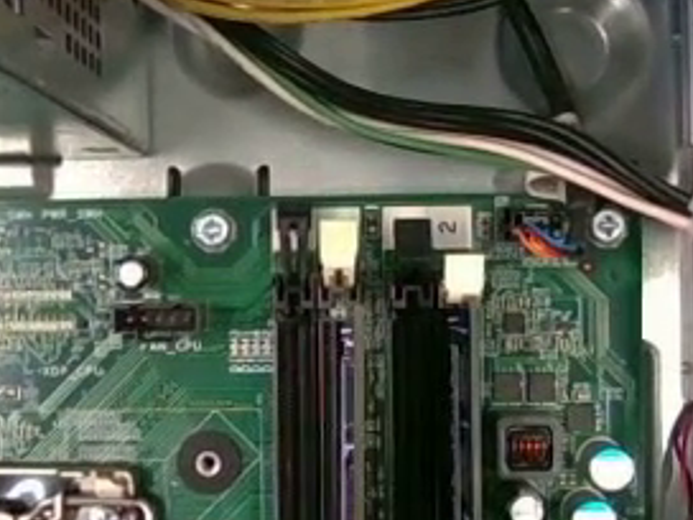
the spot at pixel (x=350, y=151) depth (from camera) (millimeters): 196
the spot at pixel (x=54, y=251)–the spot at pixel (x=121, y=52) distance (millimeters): 40
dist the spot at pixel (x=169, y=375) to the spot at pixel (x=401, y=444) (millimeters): 45
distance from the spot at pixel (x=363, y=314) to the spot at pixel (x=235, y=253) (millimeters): 29
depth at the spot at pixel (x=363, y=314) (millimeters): 174
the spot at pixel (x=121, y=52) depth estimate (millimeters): 174
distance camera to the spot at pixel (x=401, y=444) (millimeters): 180
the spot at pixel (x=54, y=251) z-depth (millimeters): 187
